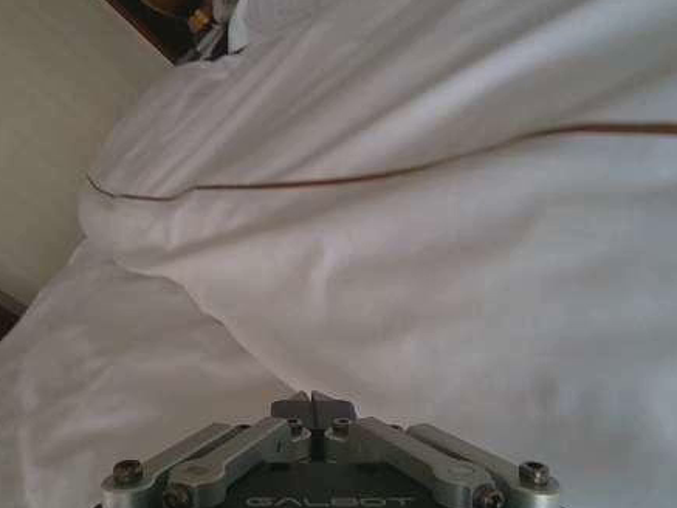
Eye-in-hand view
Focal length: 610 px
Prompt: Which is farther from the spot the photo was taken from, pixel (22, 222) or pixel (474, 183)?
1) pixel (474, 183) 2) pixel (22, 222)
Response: 2

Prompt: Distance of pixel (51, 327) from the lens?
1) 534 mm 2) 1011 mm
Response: 2

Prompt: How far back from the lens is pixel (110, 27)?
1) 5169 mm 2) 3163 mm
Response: 2

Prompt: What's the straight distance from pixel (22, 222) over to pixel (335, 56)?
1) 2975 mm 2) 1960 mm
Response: 1

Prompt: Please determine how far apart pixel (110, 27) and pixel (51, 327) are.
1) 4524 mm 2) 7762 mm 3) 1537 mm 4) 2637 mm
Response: 4

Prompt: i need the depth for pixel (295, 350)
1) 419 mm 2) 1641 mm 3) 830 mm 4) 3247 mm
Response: 1

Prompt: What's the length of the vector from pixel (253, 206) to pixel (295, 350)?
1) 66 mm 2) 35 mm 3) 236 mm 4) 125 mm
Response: 4

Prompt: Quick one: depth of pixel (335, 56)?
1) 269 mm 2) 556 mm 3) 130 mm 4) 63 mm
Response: 2

